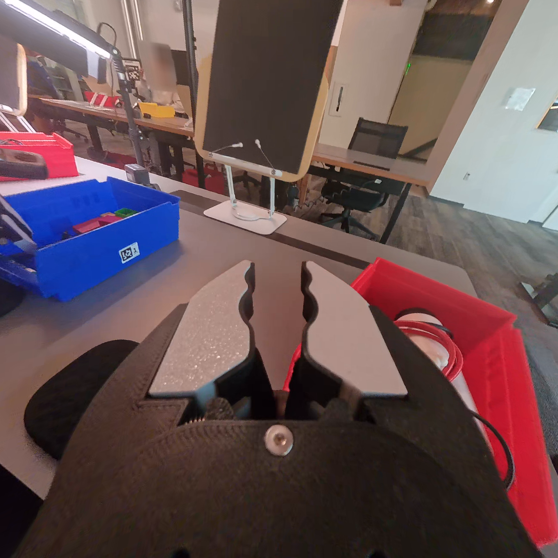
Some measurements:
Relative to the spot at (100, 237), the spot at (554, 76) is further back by 254.4 cm.
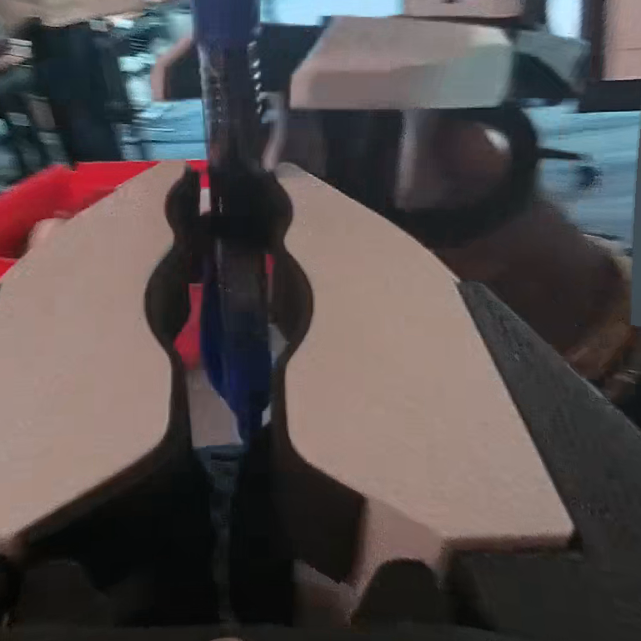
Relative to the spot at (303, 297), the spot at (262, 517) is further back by 13.1 cm.
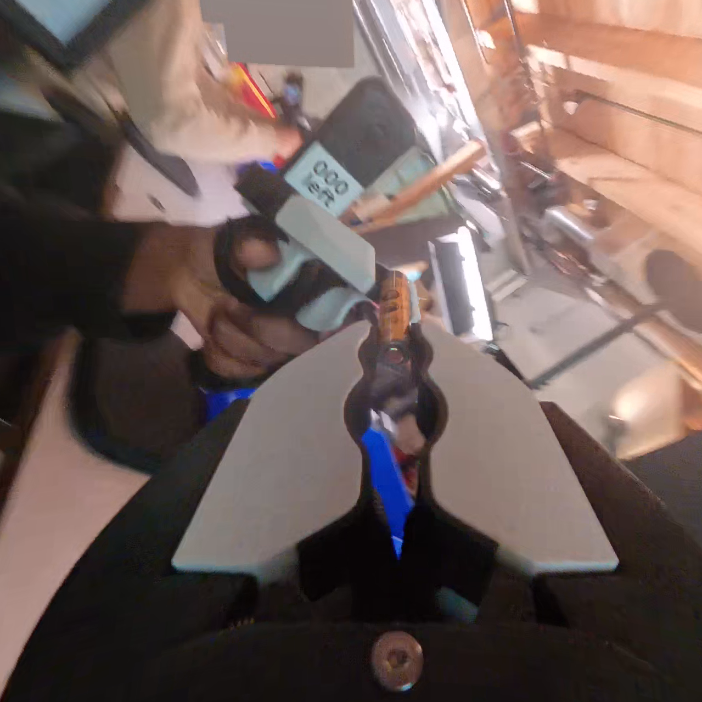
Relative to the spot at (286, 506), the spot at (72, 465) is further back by 26.4 cm.
